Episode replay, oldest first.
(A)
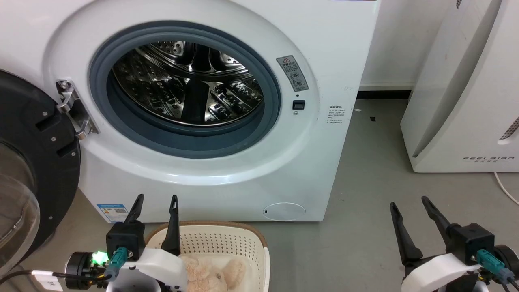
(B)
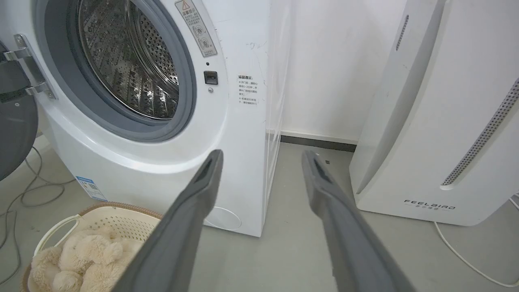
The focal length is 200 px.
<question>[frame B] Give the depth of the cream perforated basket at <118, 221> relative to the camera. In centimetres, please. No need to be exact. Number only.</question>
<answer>54</answer>
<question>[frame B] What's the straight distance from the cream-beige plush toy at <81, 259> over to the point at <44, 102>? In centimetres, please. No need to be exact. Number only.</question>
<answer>37</answer>
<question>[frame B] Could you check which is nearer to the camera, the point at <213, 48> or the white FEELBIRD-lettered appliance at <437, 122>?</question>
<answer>point at <213, 48></answer>
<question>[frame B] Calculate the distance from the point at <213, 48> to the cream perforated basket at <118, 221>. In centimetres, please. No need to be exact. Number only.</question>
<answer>54</answer>
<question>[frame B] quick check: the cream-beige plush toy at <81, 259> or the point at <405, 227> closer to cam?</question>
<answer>cream-beige plush toy at <81, 259></answer>
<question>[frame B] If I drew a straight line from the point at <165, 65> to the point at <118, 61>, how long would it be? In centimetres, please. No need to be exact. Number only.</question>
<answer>14</answer>
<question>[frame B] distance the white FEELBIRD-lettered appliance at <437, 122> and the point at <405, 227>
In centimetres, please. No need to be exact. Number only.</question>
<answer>39</answer>
